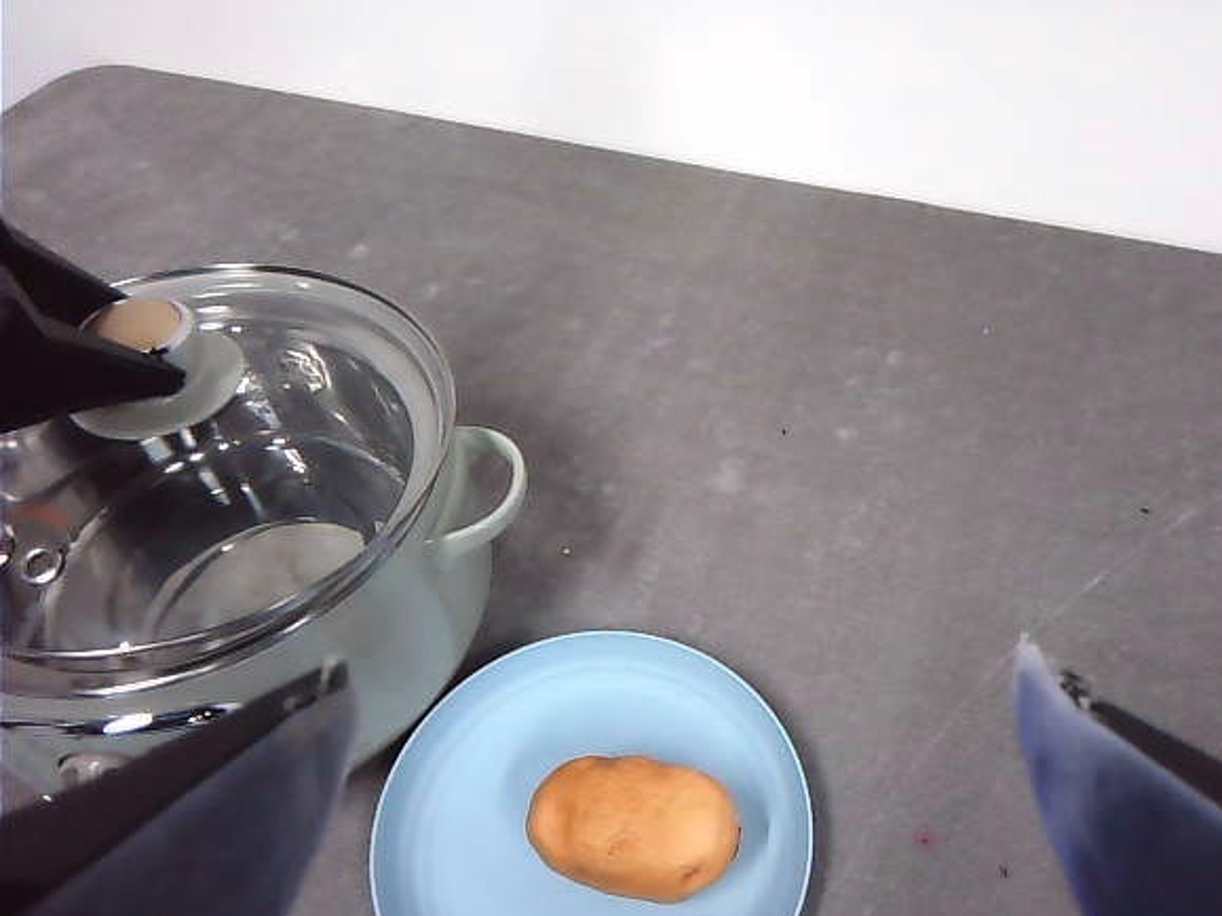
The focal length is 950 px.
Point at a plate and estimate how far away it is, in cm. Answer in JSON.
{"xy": [486, 805], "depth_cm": 46.2}
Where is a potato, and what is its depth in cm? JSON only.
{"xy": [632, 826], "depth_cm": 40.4}
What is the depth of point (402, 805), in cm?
45.0
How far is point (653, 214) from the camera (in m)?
0.781
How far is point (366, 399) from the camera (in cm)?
49.6
